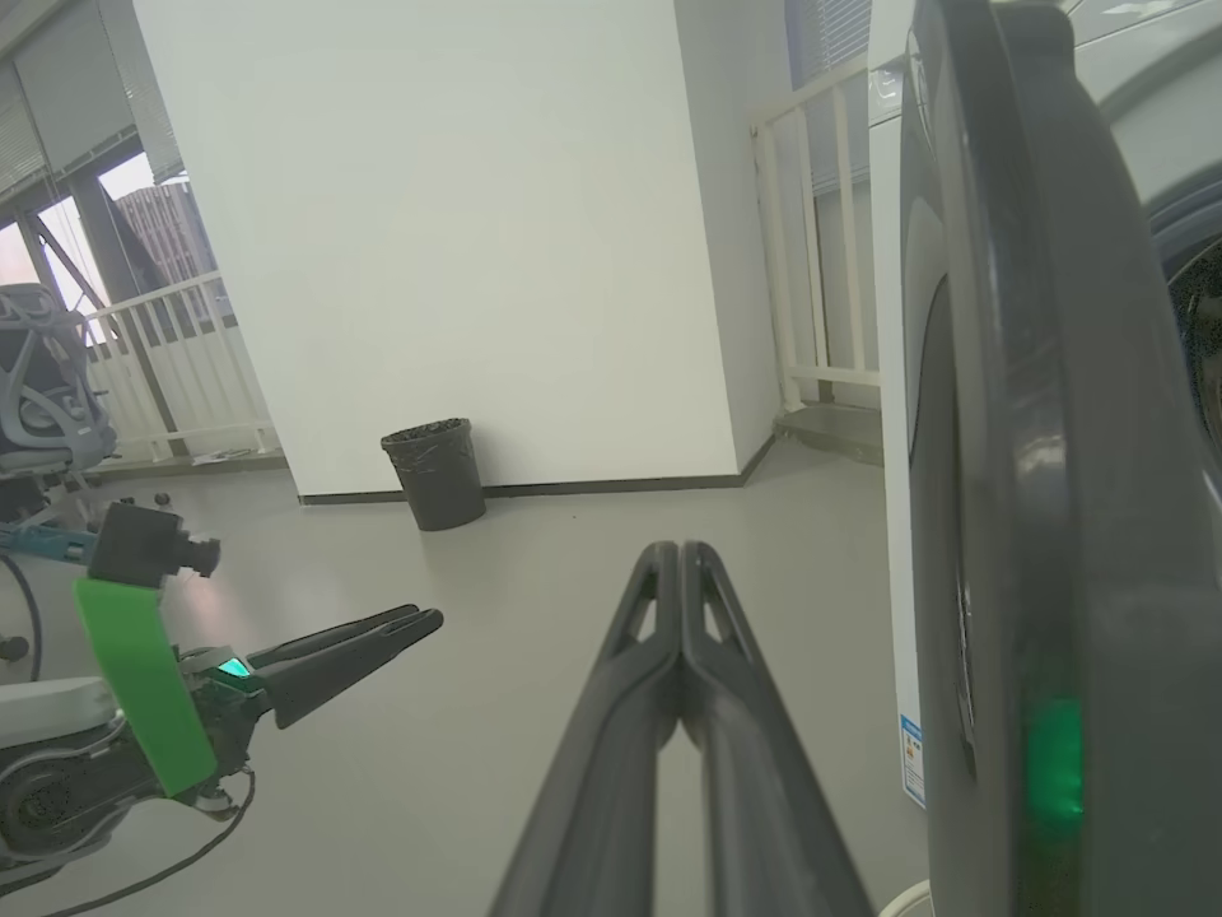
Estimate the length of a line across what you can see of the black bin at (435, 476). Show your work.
Actual size ~ 21.7 cm
Opposite edges: (402, 486), (477, 465)
Size in the image = sqrt((477 - 402)**2 + (486 - 465)**2) = 78 px
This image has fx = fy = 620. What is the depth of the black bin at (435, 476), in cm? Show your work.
Distance = focal length * actual size / size in the image = 620 * 21.7 / 78 = 172.5 cm
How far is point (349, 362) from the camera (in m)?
2.002
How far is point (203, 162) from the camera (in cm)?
187.3
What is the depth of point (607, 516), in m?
1.740
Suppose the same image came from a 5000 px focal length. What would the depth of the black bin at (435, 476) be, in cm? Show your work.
Distance = focal length * actual size / size in the image = 5000 * 21.7 / 78 = 1391.0 cm
